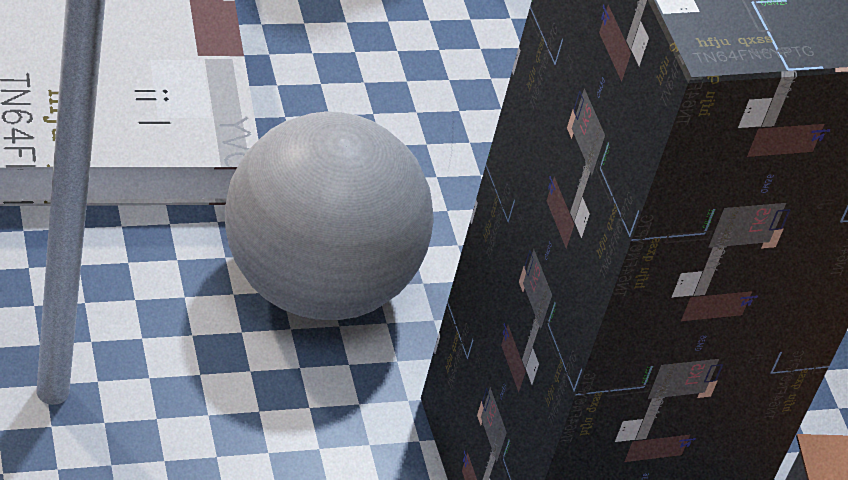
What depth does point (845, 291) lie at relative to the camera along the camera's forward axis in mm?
483

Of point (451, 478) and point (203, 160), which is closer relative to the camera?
point (451, 478)

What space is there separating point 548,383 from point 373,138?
109mm

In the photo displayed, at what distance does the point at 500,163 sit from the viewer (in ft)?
1.70

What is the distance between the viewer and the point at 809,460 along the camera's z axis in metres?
0.56

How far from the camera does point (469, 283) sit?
1.798 feet

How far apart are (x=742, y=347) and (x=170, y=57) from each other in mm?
229

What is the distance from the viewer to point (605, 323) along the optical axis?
18.42 inches

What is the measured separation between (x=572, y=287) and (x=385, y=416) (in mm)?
122

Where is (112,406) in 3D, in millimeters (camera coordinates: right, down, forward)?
(-82, 44, 576)

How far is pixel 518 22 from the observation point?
70.9 cm

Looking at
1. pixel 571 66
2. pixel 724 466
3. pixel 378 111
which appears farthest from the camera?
pixel 378 111

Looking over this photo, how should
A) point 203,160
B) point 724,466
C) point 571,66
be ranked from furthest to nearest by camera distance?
point 203,160 > point 724,466 > point 571,66

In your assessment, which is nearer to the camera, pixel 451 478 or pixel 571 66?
pixel 571 66

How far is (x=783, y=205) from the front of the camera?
0.45 meters

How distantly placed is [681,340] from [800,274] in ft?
0.10

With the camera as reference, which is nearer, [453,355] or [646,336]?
[646,336]

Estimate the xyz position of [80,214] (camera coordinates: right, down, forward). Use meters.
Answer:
(-0.082, -0.006, 0.522)

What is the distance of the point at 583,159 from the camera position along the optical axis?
1.540 ft

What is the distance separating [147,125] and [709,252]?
0.722 ft

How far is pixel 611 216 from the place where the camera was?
0.46m

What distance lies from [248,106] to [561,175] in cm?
17.8

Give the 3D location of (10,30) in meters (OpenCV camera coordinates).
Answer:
(-0.121, -0.061, 0.642)
